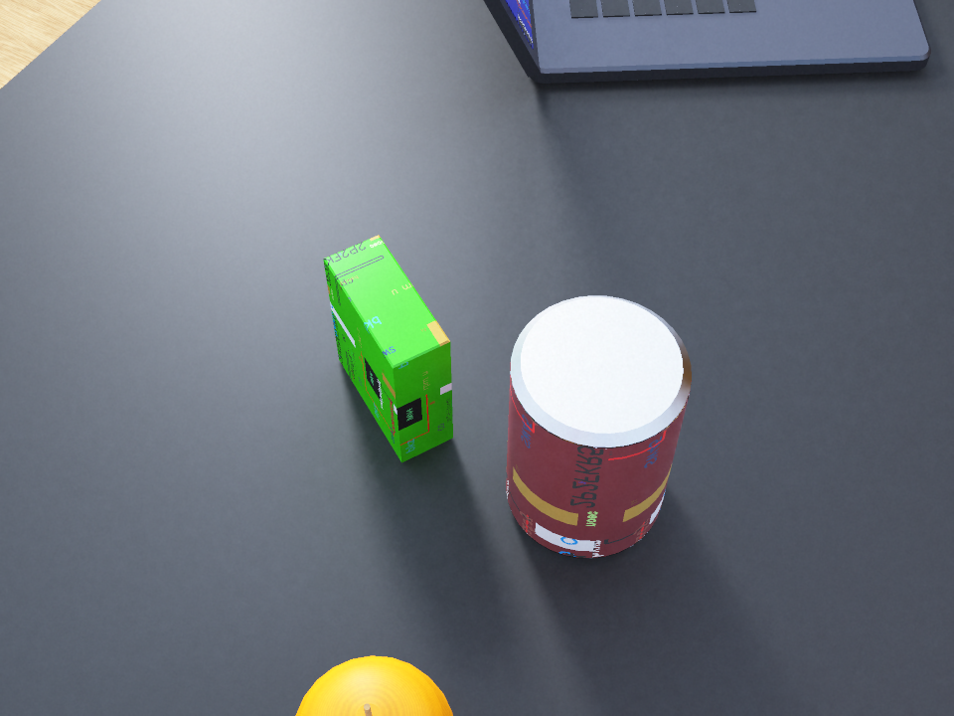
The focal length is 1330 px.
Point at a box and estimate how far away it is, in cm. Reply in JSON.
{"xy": [391, 347], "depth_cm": 57.6}
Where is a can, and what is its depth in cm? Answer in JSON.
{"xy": [593, 424], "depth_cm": 52.4}
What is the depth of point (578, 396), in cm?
53.1
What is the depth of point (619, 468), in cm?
53.9
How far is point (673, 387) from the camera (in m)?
0.53
